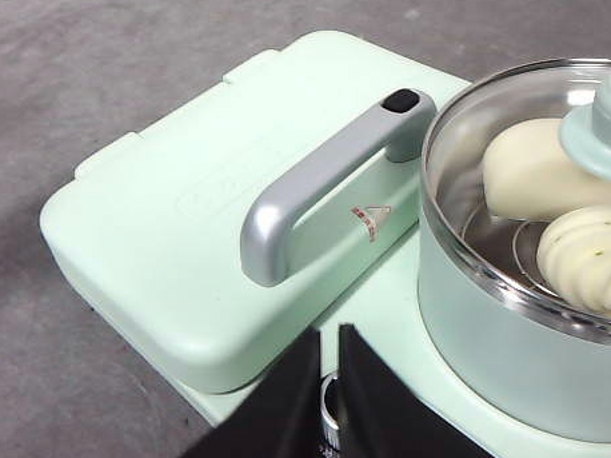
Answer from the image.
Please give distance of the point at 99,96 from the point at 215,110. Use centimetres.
Approximately 22.5 centimetres
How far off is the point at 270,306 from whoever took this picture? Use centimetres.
Approximately 28.8 centimetres
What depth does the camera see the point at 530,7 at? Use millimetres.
Approximately 605 millimetres
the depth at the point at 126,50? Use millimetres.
Approximately 626 millimetres
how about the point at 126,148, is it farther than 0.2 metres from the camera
Yes
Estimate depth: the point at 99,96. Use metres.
Approximately 0.574 metres
